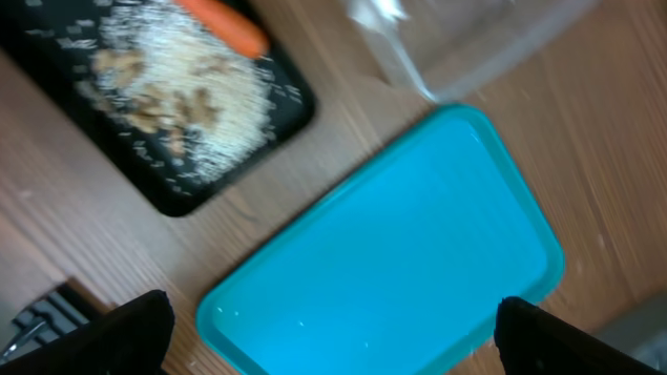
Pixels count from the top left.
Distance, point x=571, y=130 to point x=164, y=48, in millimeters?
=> 469 mm
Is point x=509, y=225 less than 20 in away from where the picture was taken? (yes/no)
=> yes
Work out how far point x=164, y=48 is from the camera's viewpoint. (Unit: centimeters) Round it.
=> 31 cm
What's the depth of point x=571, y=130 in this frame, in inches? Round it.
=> 17 in
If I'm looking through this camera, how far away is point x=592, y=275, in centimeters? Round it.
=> 49 cm
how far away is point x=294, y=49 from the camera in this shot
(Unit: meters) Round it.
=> 0.34 m
